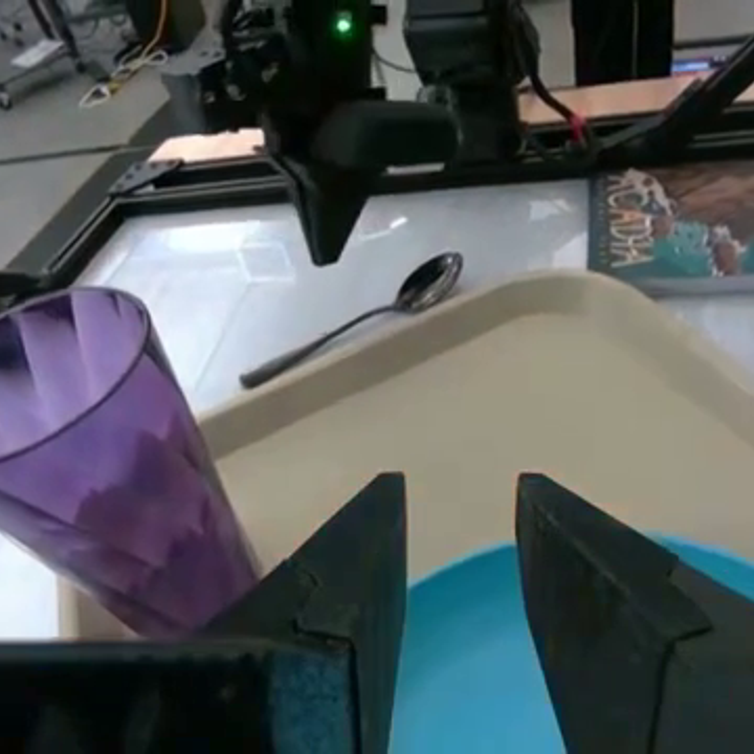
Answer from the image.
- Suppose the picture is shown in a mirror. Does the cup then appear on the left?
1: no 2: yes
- 1
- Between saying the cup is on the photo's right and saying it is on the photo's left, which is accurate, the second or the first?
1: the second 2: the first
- 1
